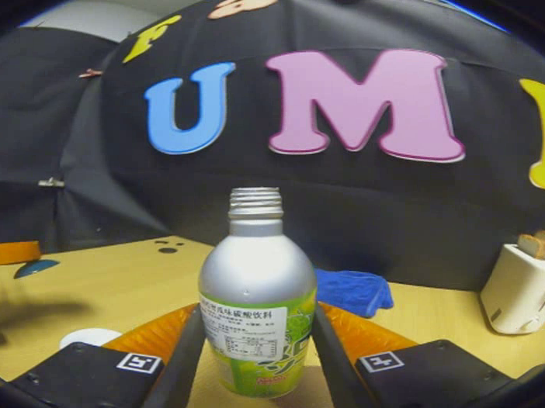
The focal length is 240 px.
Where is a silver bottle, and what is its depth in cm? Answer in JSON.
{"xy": [257, 292], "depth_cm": 10.4}
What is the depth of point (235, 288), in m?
0.106
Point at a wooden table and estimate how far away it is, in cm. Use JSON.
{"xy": [124, 285], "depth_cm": 38.7}
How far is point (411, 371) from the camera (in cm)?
5.3
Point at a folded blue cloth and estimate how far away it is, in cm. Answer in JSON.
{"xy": [353, 290], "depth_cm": 40.1}
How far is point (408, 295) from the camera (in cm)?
38.5
